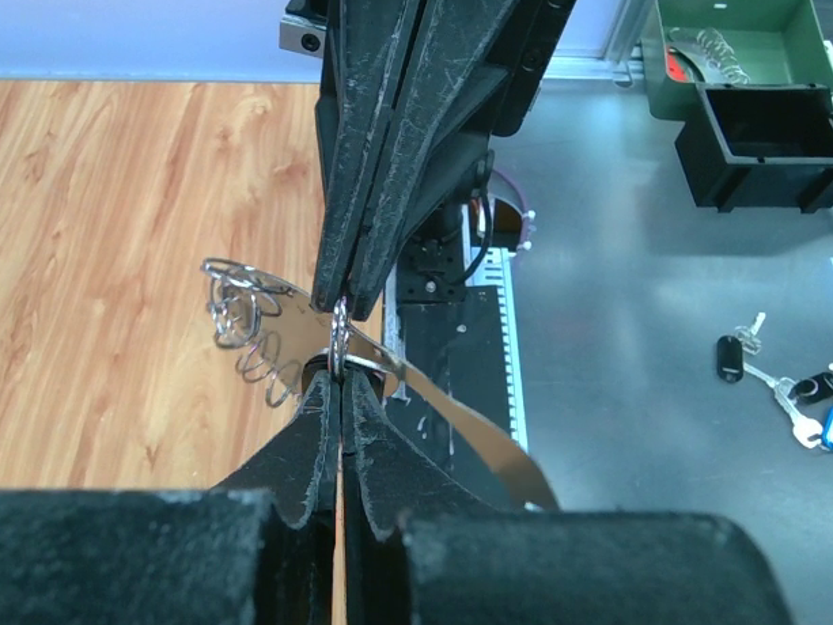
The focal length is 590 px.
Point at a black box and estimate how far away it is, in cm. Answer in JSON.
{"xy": [765, 128], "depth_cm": 67.2}
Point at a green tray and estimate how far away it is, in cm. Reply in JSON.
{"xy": [761, 12], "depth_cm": 76.6}
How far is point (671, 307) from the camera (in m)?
0.589
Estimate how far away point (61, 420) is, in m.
0.545
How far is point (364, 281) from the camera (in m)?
0.126
